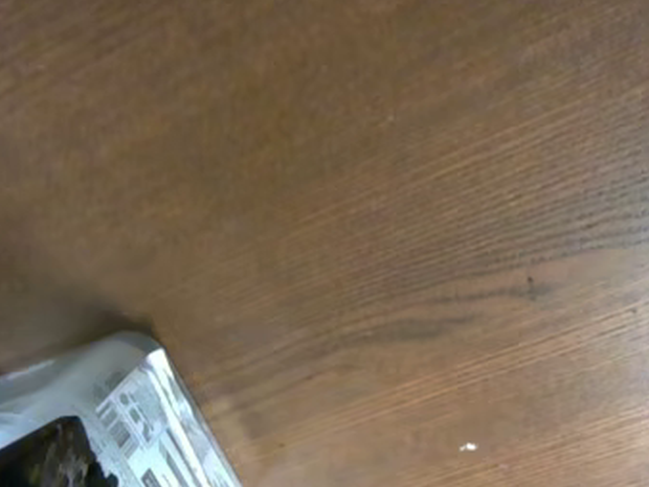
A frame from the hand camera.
How much approach distance remains between the fingertips and the white printed packet seen at column 138, row 455? Round it.
About 4 inches
What horizontal-and-vertical displacement aligns the gripper with the white printed packet seen at column 138, row 455? Round it.
Left by 4 inches and down by 4 inches
